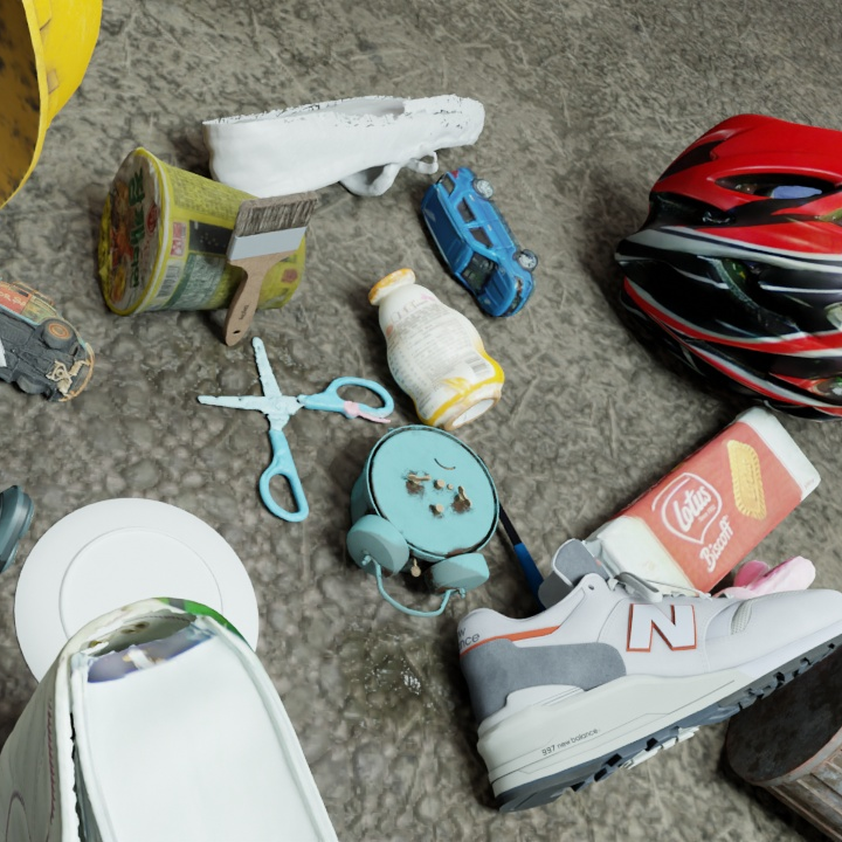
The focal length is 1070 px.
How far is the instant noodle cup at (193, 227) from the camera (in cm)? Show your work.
Opposite edges: (95, 249), (306, 250)
Physical span across the line of sight: about 13.2 cm
Apparent span = sqrt((306 - 95)^2 + (250 - 249)^2) = 211 px
Distance = focal length * physical span / apparent span = 1070 * 13.2 / 211 = 66.9 cm
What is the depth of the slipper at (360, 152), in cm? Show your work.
Opposite edges: (204, 140), (480, 134)
Physical span across the line of sight: about 20.1 cm
Apparent span = sqrt((480 - 204)^2 + (140 - 134)^2) = 276 px
Distance = focal length * physical span / apparent span = 1070 * 20.1 / 276 = 77.9 cm
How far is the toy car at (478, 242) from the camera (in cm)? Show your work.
Opposite edges: (437, 180), (522, 308)
Physical span across the line of sight: about 11.3 cm
Apparent span = sqrt((522 - 437)^2 + (308 - 180)^2) = 154 px
Distance = focal length * physical span / apparent span = 1070 * 11.3 / 154 = 78.5 cm
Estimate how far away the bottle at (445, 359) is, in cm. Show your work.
Opposite edges: (385, 275), (476, 418)
Physical span across the line of sight: about 11.3 cm
Apparent span = sqrt((476 - 385)^2 + (418 - 275)^2) = 169 px
Distance = focal length * physical span / apparent span = 1070 * 11.3 / 169 = 71.5 cm
